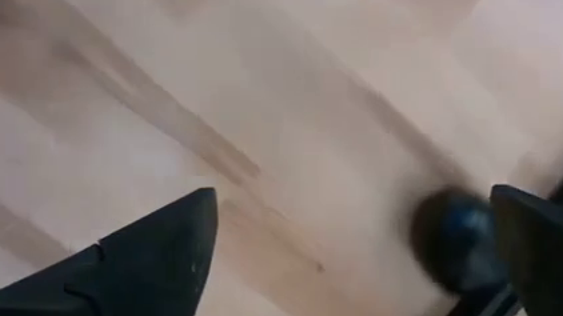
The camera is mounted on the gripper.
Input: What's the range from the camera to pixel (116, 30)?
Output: About 23.1 cm
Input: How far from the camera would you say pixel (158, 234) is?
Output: About 8.1 cm
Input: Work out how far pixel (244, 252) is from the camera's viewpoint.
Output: About 25.2 cm
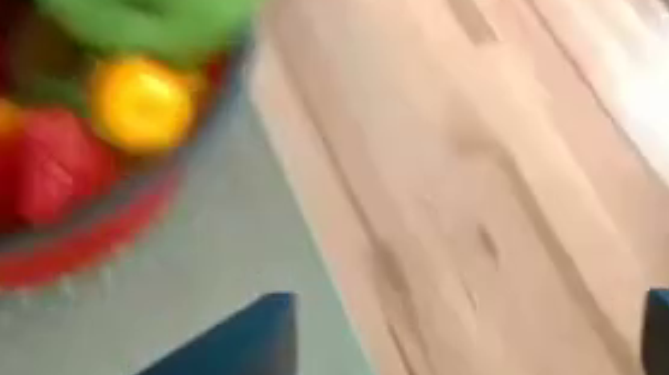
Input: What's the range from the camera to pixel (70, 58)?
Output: About 27.3 cm
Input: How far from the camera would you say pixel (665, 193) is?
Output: About 53.4 cm
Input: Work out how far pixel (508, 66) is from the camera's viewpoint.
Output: About 59.7 cm
